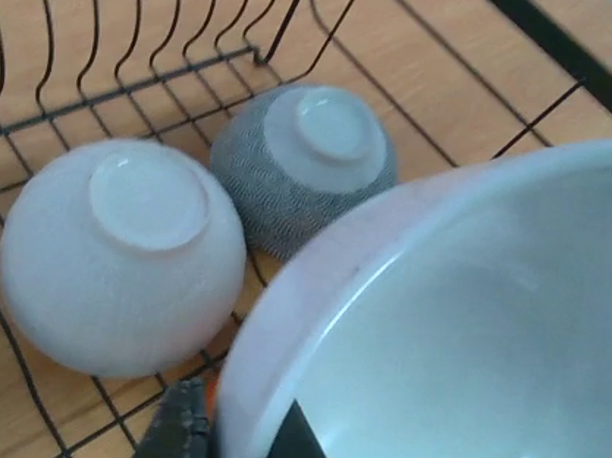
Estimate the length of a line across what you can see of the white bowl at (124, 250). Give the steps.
Physical size ≈ 10.8 cm
Edges: (0, 258), (244, 258)
Apparent size = 244 - 0 = 244 px
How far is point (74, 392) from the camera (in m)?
0.279
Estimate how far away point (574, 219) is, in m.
0.112
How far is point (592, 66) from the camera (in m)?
0.271
